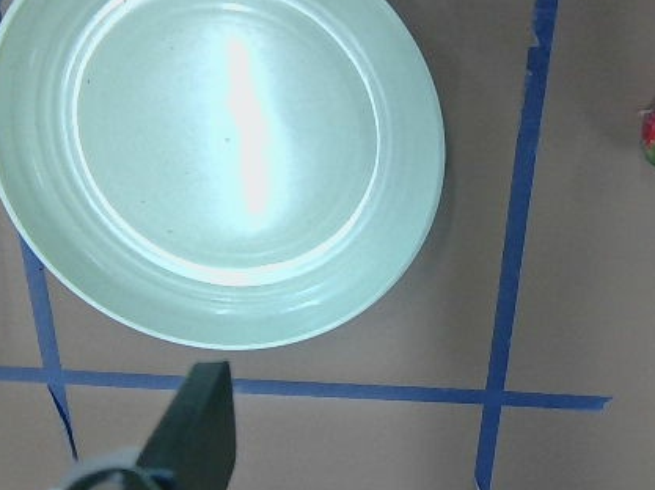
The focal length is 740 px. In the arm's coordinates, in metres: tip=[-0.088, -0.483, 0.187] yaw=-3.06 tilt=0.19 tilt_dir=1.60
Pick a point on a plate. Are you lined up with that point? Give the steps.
Plate: at (214, 118)
Going straight down, the gripper lands at: (436, 140)
Error right in the image ≈ -0.099 m
Error up in the image ≈ 0.006 m
Image right, in the arm's axes = (cos(yaw), sin(yaw)) = (cos(-3.06), sin(-3.06)) = (-0.997, -0.082)
Image up, in the arm's axes = (-sin(yaw), cos(yaw)) = (0.082, -0.997)
Move = error right · image right + error up · image up = -0.099 · (-0.997, -0.082) + 0.006 · (0.082, -0.997) = (0.099, 0.002) m
Target = tip + move = (-0.088, -0.483) + (0.099, 0.002) = (0.011, -0.481) m
Distance to move = √(0.099² + 0.002²) = 0.099 m
Lined up (within 0.02 m)? 0.099 ≥ 0.02, so no
